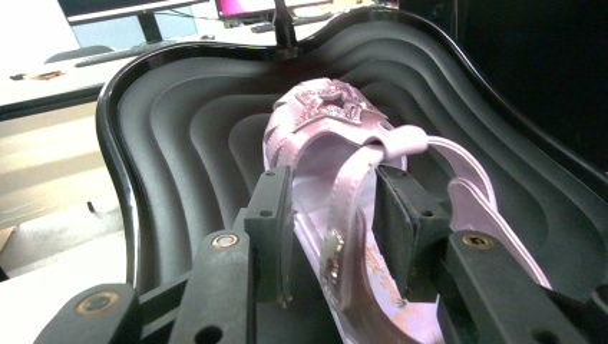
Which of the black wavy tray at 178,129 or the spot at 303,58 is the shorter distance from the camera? black wavy tray at 178,129
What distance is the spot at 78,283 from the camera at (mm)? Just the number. 342
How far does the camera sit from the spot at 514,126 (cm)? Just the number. 21.3
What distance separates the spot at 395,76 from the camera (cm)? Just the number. 24.8
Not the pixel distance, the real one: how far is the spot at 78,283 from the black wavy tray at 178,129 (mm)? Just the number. 261
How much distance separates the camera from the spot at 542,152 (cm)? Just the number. 19.8
